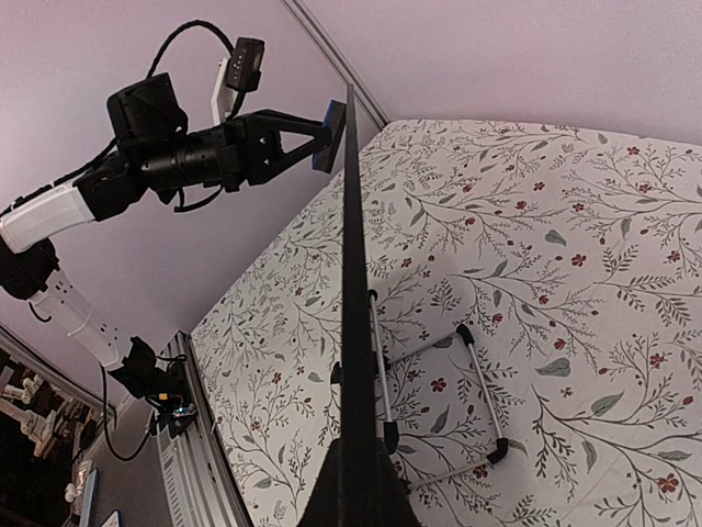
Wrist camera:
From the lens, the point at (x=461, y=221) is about 50 centimetres away.
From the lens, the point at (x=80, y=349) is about 71 centimetres away.
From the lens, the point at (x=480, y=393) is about 33 centimetres away.
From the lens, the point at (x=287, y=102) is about 81 centimetres away.
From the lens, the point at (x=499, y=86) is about 55 centimetres away.
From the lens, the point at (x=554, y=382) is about 29 centimetres away.
